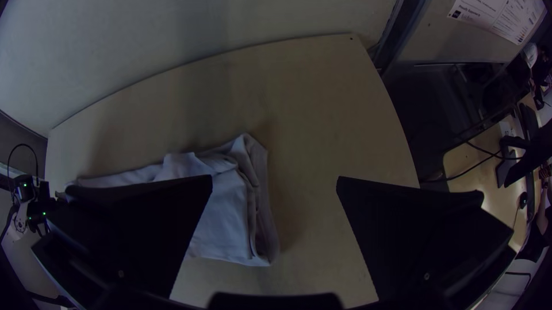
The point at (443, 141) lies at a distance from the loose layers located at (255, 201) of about 66.6 centimeters.
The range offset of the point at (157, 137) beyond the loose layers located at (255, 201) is 6.4 centimeters.
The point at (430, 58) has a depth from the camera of 54.5 centimeters.
